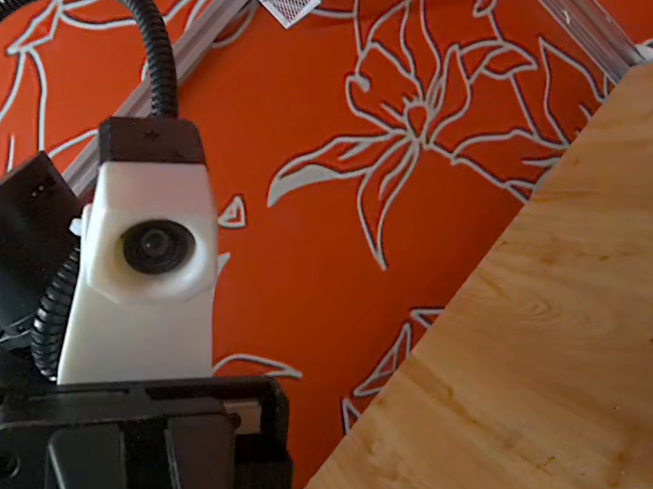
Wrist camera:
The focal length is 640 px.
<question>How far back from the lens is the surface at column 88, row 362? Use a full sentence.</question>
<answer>The surface at column 88, row 362 appears at a camera distance of 210 millimeters.</answer>
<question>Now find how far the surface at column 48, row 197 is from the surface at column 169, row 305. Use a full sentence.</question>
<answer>A straight line from the surface at column 169, row 305 to the surface at column 48, row 197 would be 115 millimeters long.</answer>
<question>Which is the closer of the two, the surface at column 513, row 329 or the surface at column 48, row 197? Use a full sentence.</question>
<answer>Of the surface at column 513, row 329 and the surface at column 48, row 197, the shallower in depth is the surface at column 48, row 197.</answer>
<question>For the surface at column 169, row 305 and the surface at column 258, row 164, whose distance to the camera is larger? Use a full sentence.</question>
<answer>Out of the surface at column 169, row 305 and the surface at column 258, row 164, the one further from the camera is the surface at column 258, row 164.</answer>
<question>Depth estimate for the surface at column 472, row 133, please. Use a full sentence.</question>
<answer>The surface at column 472, row 133 lies at roughly 851 millimeters from the camera.</answer>
